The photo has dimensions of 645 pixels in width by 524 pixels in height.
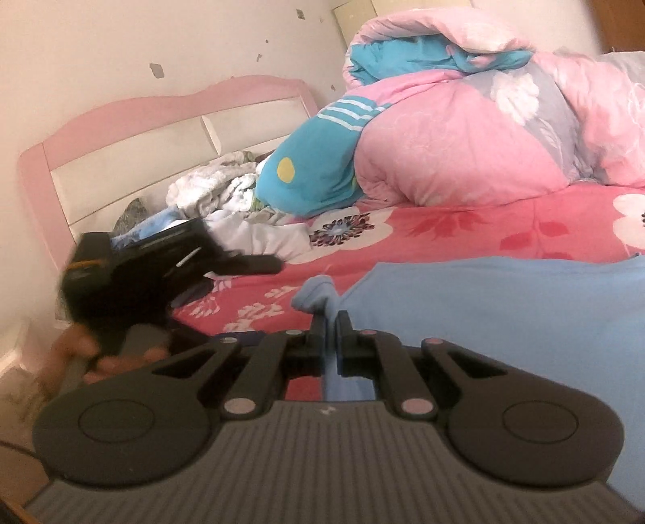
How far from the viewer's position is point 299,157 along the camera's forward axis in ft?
2.05

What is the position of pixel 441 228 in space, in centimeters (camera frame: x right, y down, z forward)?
(18.4, -3.2, 46.7)

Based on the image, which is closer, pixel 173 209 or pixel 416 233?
pixel 416 233

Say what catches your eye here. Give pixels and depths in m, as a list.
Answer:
- light blue garment (503, 315): 0.230 m
- rolled pink quilt (463, 153): 0.446 m
- pink headboard (161, 117): 0.925 m
- turquoise pillow (315, 173): 0.613 m

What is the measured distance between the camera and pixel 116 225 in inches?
28.93

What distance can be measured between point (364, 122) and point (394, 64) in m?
0.27

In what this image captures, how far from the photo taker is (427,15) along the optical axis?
0.47m

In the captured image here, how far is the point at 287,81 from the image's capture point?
1455mm

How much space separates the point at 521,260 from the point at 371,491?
333mm

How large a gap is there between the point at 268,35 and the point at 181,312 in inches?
65.86

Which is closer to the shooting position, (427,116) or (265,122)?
(427,116)

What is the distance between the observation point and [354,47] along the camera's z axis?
0.74m

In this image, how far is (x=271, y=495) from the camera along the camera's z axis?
33 millimetres

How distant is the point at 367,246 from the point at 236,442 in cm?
44.8

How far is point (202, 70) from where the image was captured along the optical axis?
111.8 centimetres

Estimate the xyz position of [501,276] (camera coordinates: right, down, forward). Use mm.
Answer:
(182, 30, 278)

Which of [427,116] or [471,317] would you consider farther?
[427,116]

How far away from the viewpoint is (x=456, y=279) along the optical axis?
1.001 feet
